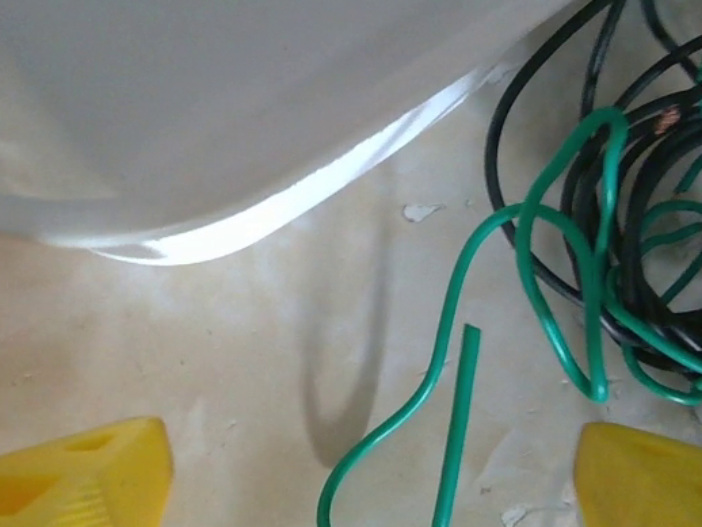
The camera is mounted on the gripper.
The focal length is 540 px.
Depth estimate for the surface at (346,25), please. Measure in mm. 156mm
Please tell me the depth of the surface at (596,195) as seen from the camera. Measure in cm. 12.7cm
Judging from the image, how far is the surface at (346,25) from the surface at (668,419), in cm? 14.2cm
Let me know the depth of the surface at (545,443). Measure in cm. 13.4cm
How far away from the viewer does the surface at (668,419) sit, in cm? 13.9cm
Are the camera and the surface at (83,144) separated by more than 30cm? No
